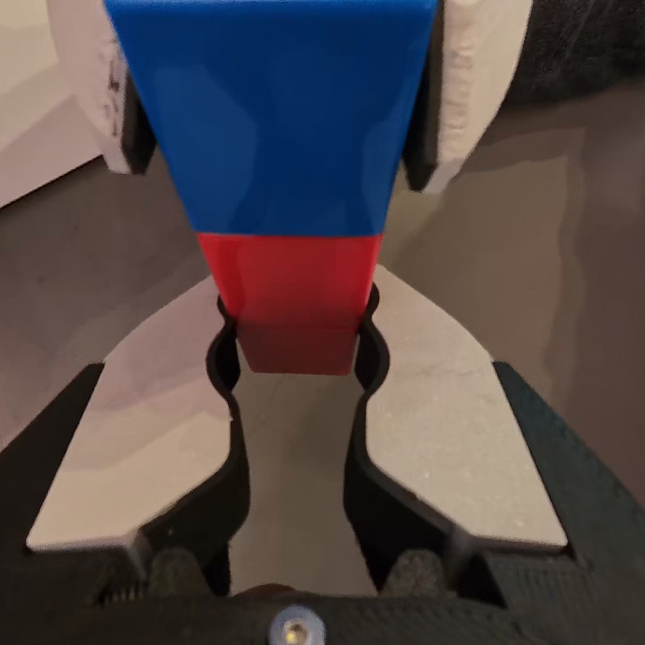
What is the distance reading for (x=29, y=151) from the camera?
0.182 meters

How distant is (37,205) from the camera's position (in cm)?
18.5

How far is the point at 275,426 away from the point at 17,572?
0.162m

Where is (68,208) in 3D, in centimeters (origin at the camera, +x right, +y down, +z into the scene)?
(-10.8, -4.8, 18.9)

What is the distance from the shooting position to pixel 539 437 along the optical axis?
0.258ft

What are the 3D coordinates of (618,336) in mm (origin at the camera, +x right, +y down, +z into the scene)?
(185, 8, 305)

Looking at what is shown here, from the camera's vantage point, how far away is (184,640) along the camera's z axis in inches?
1.92

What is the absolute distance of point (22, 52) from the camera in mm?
182

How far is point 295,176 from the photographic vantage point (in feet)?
0.209

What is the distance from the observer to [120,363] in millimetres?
89

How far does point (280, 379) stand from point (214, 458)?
0.486 ft

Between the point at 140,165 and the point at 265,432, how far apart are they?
170 millimetres

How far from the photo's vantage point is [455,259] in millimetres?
262

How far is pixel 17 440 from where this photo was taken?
73mm

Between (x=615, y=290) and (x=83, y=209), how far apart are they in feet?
1.023

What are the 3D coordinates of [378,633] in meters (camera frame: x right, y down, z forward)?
(0.006, 0.033, 0.050)
